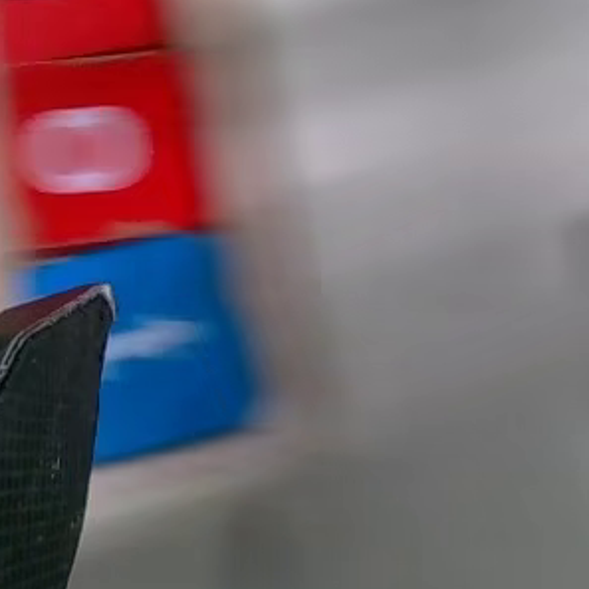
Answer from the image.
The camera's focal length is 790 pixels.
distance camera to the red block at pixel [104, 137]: 5 inches
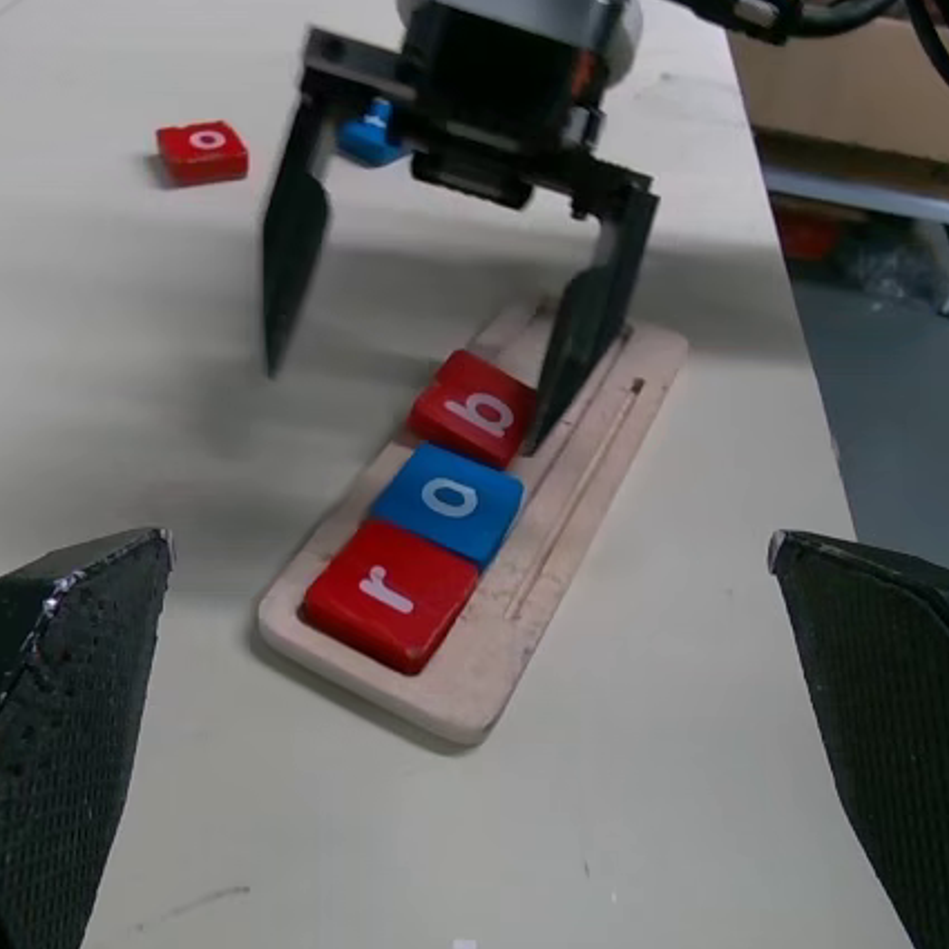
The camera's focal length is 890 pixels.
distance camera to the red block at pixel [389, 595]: 8 inches
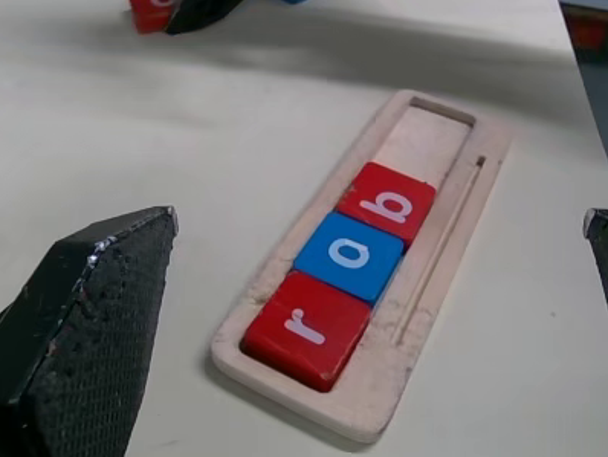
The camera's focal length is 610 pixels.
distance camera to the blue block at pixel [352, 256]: 8 inches
